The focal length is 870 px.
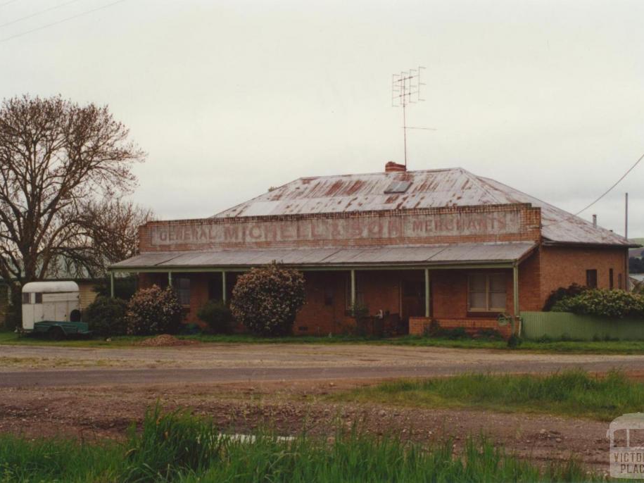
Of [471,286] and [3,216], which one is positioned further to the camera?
[3,216]

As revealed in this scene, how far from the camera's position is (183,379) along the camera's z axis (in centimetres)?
1712

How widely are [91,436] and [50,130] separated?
29156 mm

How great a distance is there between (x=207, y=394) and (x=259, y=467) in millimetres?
7115

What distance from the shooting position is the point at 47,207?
38.7 m

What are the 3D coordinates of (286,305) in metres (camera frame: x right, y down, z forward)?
(-1.21, 2.17, 29.19)

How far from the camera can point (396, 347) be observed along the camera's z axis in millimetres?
24896

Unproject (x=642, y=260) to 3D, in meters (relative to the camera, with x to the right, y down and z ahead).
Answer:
(21.48, 1.25, 58.20)

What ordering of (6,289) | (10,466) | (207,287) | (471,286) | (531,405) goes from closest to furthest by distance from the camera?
(10,466) → (531,405) → (471,286) → (207,287) → (6,289)

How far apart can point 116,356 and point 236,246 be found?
455 inches

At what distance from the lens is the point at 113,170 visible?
39.3 metres

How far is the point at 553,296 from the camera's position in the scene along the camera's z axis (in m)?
28.0

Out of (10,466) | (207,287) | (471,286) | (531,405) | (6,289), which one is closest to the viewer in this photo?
(10,466)

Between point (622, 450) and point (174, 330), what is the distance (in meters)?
24.0

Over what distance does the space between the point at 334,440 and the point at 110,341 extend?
22.3 m

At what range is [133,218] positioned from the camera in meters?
60.6

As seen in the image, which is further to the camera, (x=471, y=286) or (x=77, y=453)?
(x=471, y=286)

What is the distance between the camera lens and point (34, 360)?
22665 mm

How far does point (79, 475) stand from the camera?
8.21 meters

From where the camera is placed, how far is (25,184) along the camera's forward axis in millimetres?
38098

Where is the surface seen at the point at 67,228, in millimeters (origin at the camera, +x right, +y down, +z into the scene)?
(-11534, -591, 39238)

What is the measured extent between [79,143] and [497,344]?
22017 millimetres
